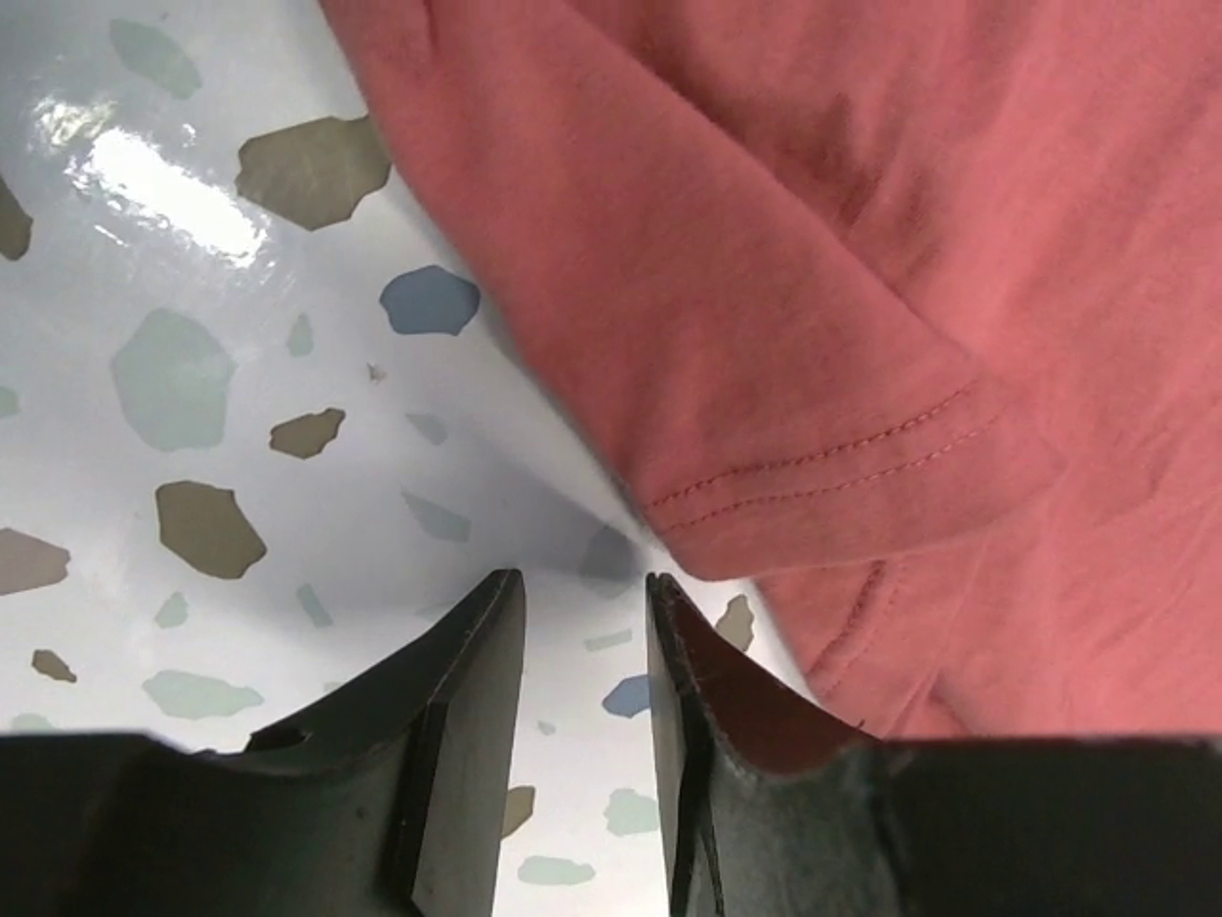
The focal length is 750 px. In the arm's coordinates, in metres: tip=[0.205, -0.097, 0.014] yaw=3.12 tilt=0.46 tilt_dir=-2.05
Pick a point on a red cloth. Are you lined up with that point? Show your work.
Red cloth: pixel (860, 272)
Where the gripper would land: (577, 572)
Error right in the image: about 0.042 m
Error up in the image: about 0.064 m
Image right, in the arm's axes = (cos(yaw), sin(yaw)) = (cos(3.12), sin(3.12)) = (-1.000, 0.022)
Image up, in the arm's axes = (-sin(yaw), cos(yaw)) = (-0.022, -1.000)
Move = error right * image right + error up * image up = 0.042 * (-1.000, 0.022) + 0.064 * (-0.022, -1.000) = (-0.043, -0.063) m
Target = tip + move = (0.205, -0.097) + (-0.043, -0.063) = (0.162, -0.160) m
Length of the move = sqrt((-0.043)^2 + (-0.063)^2) = 0.076 m
Lined up (within 0.02 m)? 0.076 >= 0.02, so no
